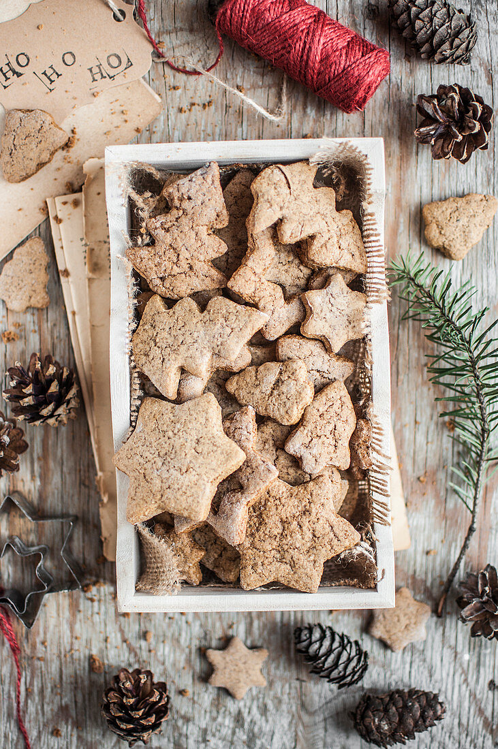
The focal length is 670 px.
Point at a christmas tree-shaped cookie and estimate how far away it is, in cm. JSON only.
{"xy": [185, 237], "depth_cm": 38.5}
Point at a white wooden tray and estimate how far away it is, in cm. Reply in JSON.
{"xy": [120, 374], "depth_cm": 39.1}
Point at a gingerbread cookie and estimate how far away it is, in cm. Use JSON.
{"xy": [239, 482], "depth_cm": 38.4}
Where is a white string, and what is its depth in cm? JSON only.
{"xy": [240, 94], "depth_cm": 42.4}
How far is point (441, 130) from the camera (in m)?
0.436
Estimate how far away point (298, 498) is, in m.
0.386
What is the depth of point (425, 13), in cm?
43.6
